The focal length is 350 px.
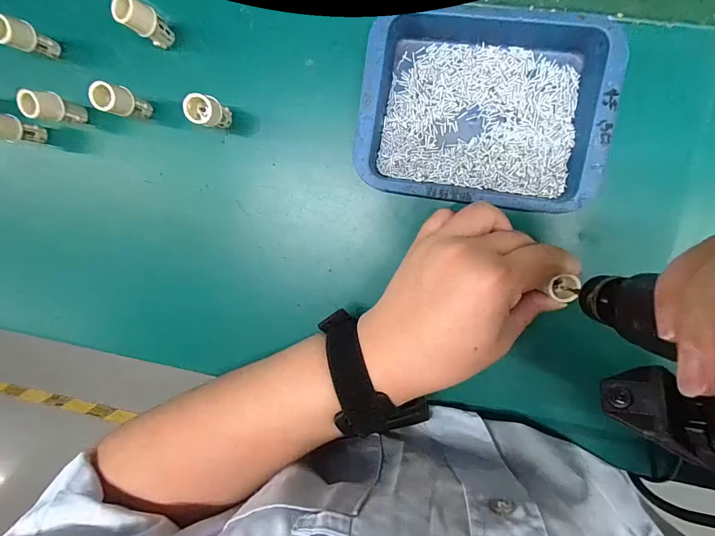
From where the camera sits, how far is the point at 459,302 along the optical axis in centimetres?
18.9

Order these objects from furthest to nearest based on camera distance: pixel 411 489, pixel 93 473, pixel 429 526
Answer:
pixel 93 473, pixel 411 489, pixel 429 526

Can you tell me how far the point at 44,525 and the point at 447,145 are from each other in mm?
330

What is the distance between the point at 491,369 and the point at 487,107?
0.192 metres

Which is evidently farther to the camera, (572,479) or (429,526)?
(572,479)

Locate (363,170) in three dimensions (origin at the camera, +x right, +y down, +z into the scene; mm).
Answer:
(5, -68, 240)

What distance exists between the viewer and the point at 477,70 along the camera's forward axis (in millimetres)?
237

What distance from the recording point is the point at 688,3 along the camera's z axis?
22.0 centimetres

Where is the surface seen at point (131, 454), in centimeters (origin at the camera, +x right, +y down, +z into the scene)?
(-14.0, 11.5, 22.2)

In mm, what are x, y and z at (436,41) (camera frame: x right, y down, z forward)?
(55, -158, 240)

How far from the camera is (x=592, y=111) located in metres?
0.219

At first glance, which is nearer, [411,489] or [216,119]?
[411,489]

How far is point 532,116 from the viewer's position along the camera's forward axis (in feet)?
0.777

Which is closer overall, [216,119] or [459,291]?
[459,291]

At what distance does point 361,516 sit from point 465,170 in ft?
0.699

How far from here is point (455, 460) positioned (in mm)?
225

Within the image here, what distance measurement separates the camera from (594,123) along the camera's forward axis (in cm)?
21.7

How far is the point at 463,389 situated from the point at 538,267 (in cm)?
12.5

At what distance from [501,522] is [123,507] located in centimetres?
20.5

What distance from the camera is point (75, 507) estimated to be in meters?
0.198

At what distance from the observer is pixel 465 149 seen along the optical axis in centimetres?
24.4

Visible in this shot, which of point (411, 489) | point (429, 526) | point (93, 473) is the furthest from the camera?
point (93, 473)

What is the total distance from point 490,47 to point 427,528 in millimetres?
283
